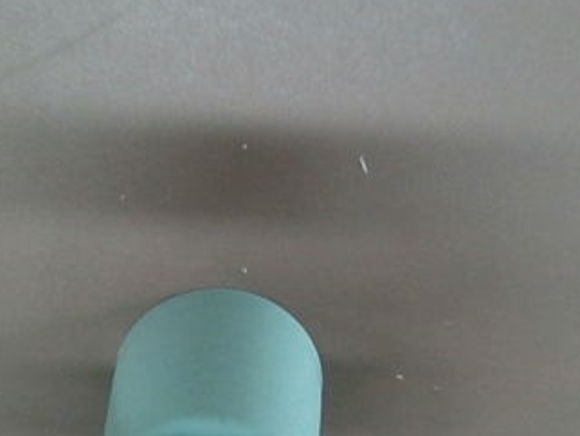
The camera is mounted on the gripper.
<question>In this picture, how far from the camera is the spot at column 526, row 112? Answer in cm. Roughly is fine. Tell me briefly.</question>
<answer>The distance from the camera to the spot at column 526, row 112 is 24 cm.</answer>
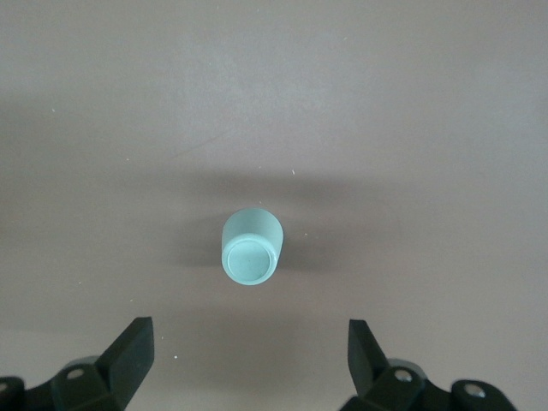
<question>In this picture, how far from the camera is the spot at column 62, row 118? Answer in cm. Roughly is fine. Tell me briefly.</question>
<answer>The distance from the camera to the spot at column 62, row 118 is 38 cm.</answer>
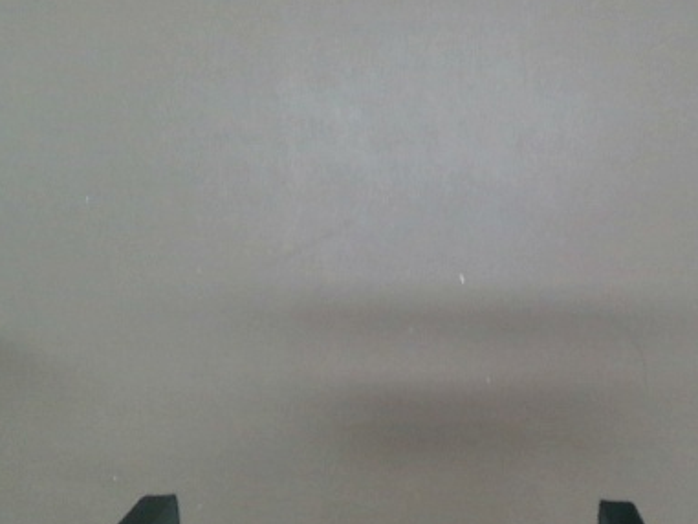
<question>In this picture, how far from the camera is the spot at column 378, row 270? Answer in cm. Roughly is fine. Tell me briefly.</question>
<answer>The distance from the camera to the spot at column 378, row 270 is 54 cm.</answer>
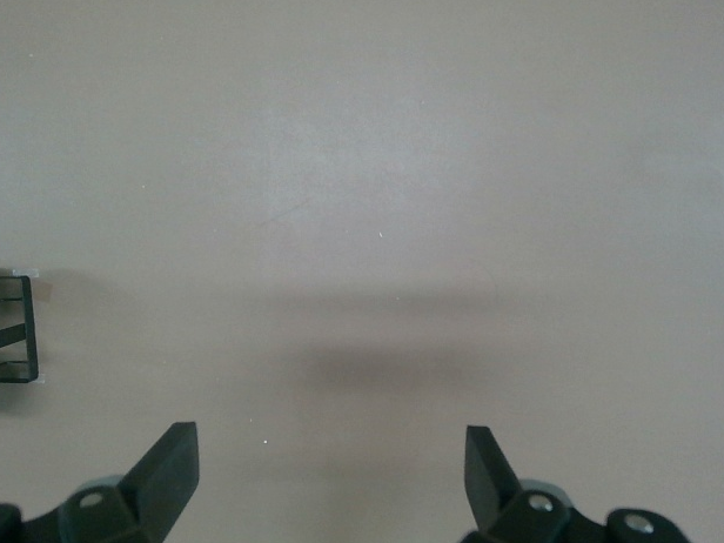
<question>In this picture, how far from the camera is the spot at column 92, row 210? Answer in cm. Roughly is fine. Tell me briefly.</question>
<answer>The distance from the camera to the spot at column 92, row 210 is 54 cm.</answer>
